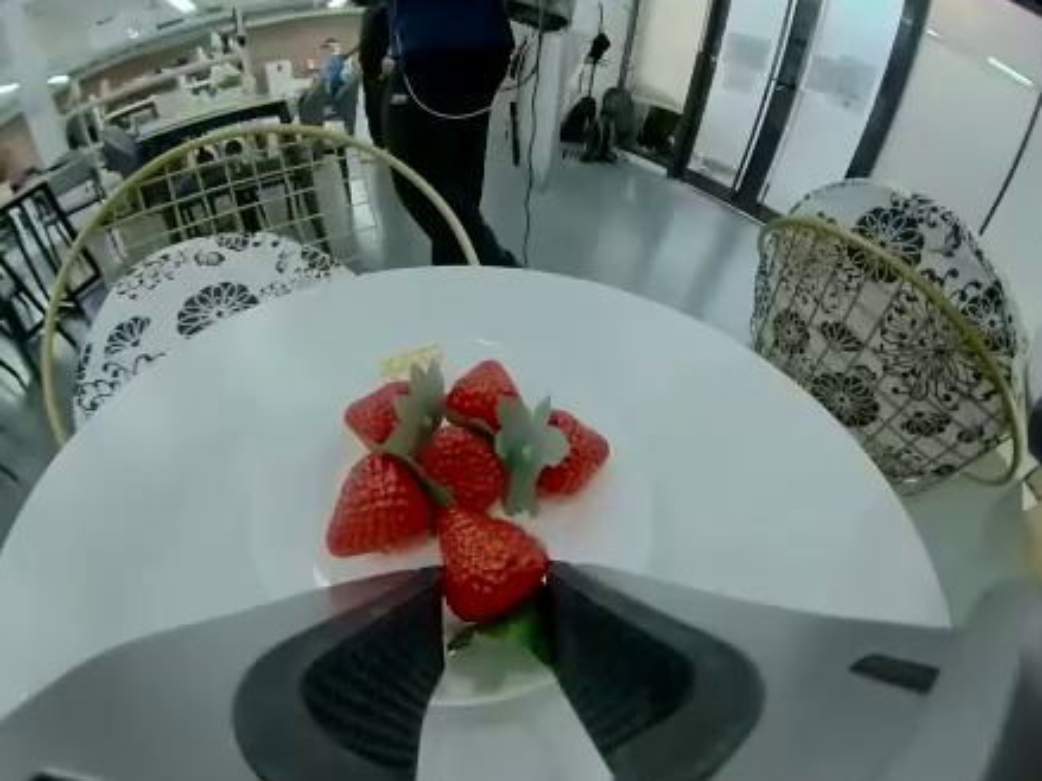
Would you mind estimating how wide the strawberry located at 492,559 is?

33 millimetres.

Tell me the distance between the camera and the strawberry located at 492,559.

106 millimetres.

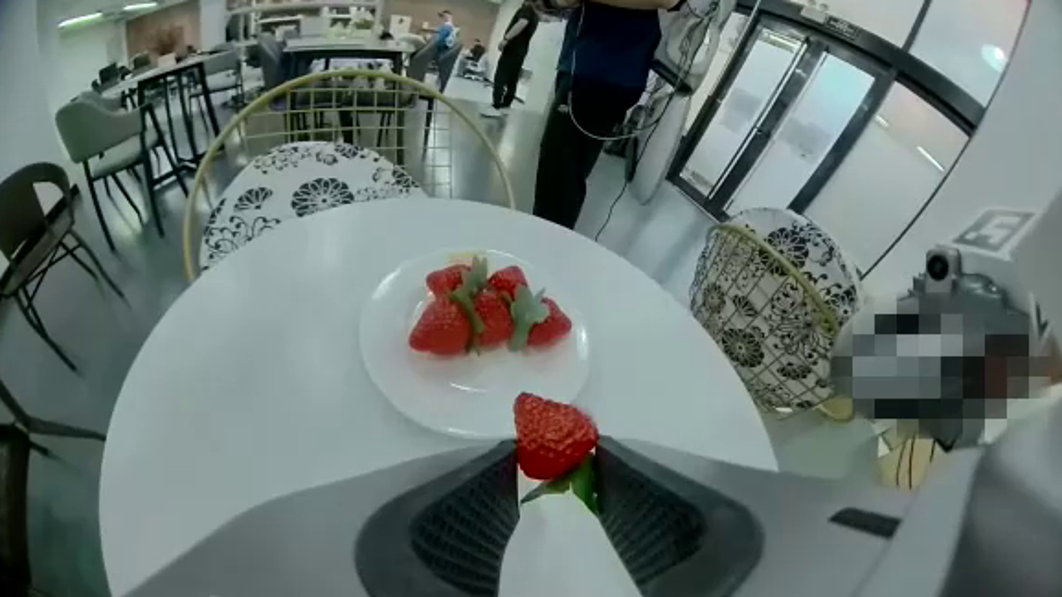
Tell me the distance between the camera and the white plate located at 463,395.

148 millimetres.

